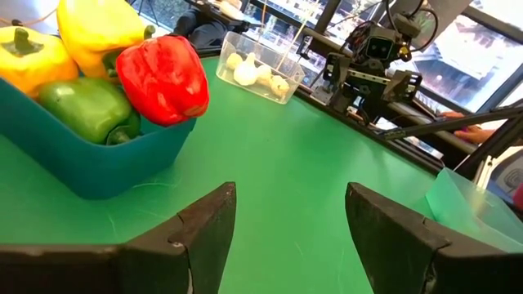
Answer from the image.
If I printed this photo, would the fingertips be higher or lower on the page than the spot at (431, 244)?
Higher
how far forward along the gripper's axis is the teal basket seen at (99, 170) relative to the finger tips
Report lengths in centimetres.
9.7 cm
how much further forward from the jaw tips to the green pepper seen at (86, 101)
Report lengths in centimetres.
13.0 cm
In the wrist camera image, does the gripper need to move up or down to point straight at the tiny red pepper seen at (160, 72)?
Up
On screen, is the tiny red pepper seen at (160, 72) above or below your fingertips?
Above
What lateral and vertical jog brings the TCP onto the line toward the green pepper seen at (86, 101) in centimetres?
16.4 cm to the left, 1.7 cm up
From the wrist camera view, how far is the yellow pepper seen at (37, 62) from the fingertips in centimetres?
25.3 cm
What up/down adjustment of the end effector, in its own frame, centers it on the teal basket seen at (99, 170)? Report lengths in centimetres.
3.3 cm down
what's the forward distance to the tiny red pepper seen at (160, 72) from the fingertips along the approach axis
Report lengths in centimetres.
13.8 cm
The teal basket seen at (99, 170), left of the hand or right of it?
Left
